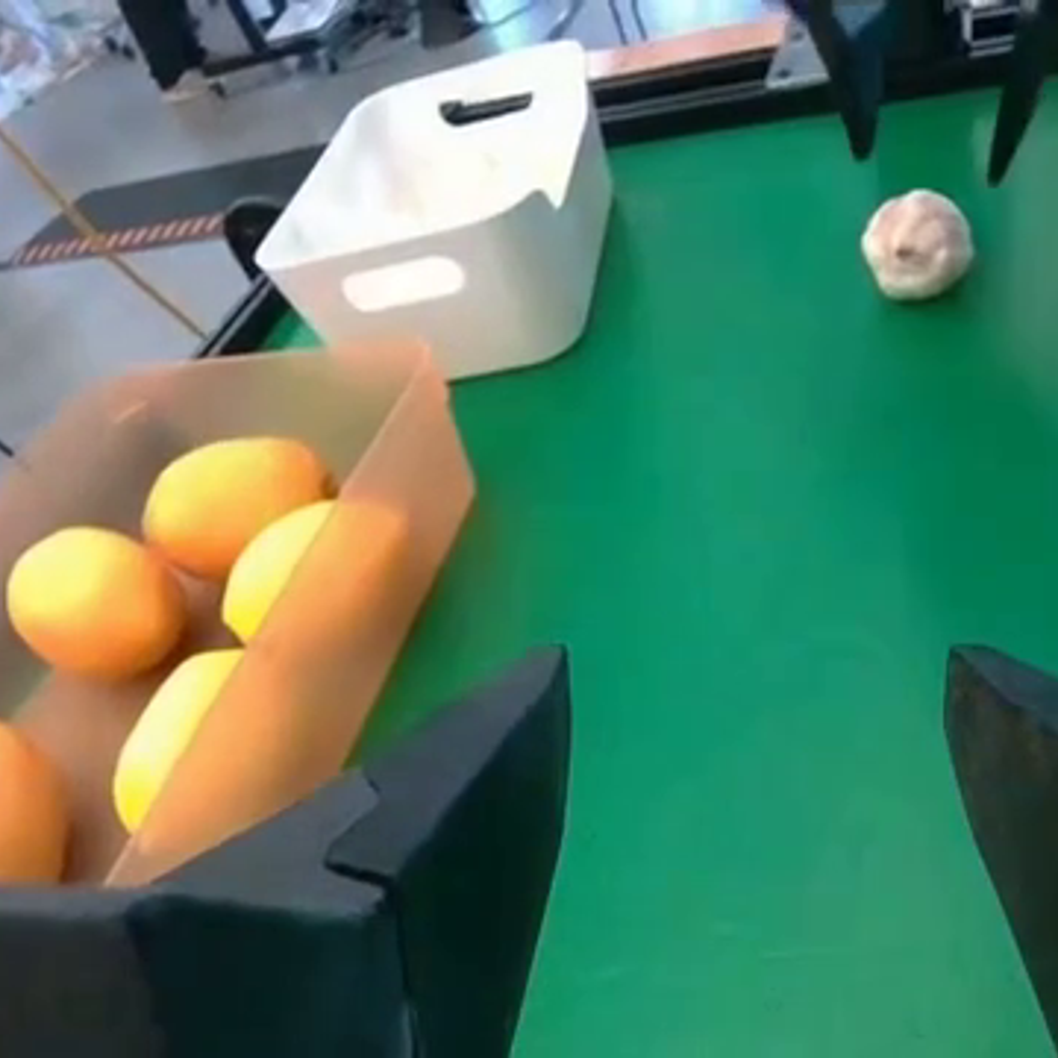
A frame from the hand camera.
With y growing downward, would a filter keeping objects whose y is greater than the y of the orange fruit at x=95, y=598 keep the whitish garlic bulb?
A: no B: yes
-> A: no
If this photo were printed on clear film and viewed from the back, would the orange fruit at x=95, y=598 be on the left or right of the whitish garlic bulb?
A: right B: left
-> A: right
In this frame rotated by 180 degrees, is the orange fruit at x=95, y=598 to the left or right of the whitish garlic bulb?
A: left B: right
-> B: right
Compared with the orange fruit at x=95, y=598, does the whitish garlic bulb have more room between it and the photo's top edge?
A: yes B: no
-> B: no
